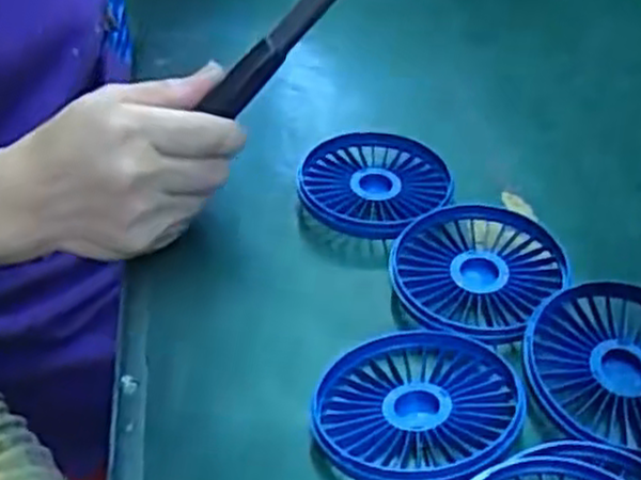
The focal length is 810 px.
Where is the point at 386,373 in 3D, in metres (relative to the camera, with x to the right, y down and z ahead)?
(0.030, 0.060, 0.361)

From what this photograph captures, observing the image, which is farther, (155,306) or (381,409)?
(155,306)

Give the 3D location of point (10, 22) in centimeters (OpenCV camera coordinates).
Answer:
(-19.2, -13.5, 51.4)

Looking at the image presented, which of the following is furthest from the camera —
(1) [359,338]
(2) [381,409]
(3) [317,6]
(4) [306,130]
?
(4) [306,130]

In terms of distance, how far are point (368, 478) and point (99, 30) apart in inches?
16.11

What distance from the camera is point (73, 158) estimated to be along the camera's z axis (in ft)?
1.32

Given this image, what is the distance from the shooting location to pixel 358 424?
1.115 feet

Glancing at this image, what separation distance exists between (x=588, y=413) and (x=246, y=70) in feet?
0.78

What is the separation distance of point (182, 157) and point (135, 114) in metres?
0.03

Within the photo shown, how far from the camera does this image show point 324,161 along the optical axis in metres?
0.48

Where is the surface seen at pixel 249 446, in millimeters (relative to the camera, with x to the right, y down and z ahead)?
(-30, 88, 345)

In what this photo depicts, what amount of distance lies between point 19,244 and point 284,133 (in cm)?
18.0

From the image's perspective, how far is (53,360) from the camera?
0.59m

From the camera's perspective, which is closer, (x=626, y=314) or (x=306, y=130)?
(x=626, y=314)

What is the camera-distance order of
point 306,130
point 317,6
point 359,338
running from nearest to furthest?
point 359,338 < point 317,6 < point 306,130

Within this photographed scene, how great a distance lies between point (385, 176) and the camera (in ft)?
1.53

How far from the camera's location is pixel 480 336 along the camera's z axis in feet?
1.21

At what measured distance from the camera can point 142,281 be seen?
0.43 meters

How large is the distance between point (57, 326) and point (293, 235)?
0.22m

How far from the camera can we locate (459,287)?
39.8 centimetres

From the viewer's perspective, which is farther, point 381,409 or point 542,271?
point 542,271

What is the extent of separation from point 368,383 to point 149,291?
0.442ft

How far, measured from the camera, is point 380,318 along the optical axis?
0.40 m
